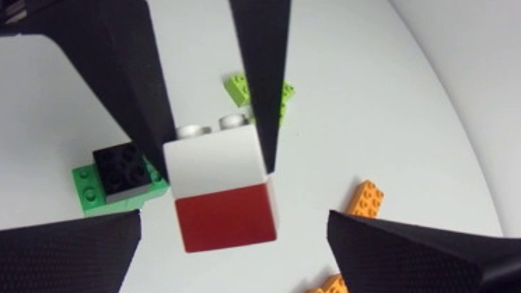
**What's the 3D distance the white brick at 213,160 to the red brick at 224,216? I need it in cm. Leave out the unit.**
1.8

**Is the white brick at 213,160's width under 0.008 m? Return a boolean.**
False

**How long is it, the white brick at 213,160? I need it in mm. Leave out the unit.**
31

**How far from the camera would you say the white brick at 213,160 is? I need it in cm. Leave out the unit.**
10.2

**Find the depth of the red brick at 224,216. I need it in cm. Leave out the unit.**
10.1

